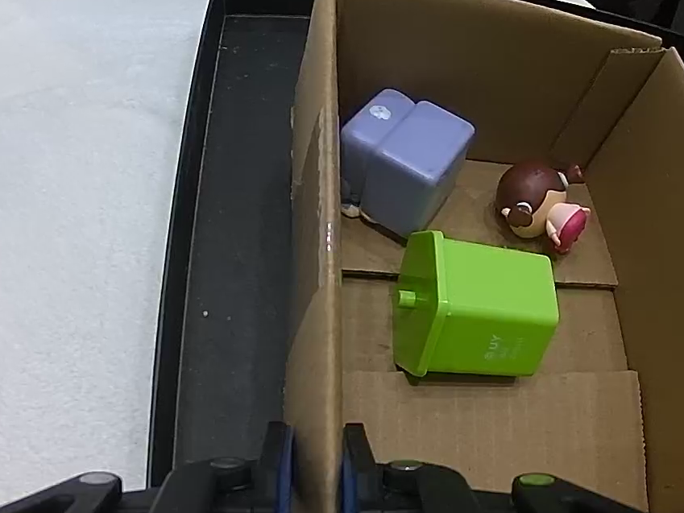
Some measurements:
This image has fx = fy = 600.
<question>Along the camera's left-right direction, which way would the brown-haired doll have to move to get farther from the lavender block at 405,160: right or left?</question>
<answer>right</answer>
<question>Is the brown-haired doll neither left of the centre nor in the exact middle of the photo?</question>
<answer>yes</answer>
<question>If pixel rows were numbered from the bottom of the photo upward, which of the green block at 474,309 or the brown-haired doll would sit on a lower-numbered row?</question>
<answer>the green block</answer>
